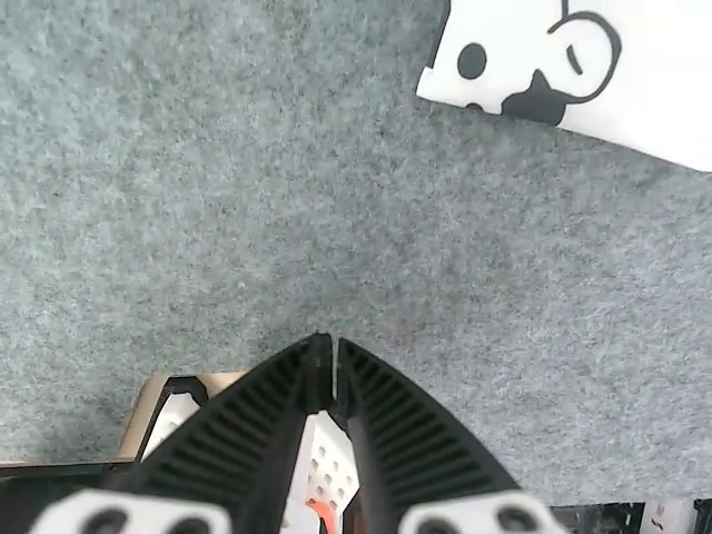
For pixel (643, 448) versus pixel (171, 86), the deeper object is pixel (643, 448).
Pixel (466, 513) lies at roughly 7.5 centimeters from the camera.
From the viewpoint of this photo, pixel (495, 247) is 21.0 centimeters away.
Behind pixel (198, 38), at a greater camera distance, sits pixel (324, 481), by 6.3 centimeters.
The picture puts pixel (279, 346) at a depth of 23.0 centimeters.
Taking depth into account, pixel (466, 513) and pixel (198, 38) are 17.4 centimeters apart.
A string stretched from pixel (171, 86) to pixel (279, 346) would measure 11.7 centimeters.
